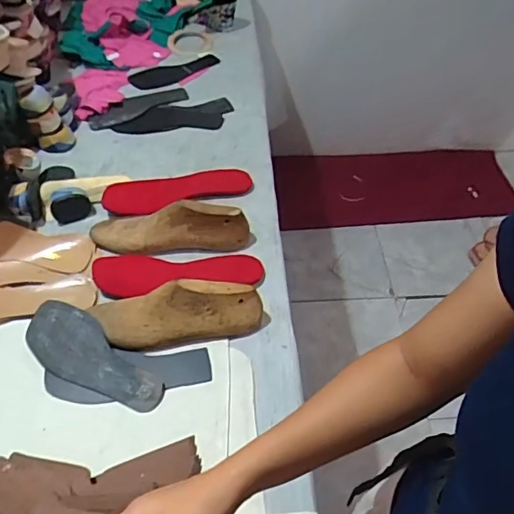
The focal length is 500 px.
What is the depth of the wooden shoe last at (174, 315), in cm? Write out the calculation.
Endpoints: (99, 323), (261, 300)
Actual span ≈ 21.1 cm
Span in pixels = √((261 - 99)² + (323 - 300)²) = 164 px
Distance from the camera = focal length · actual span / span in pixels = 500 · 21.1 / 164 = 64.3 cm
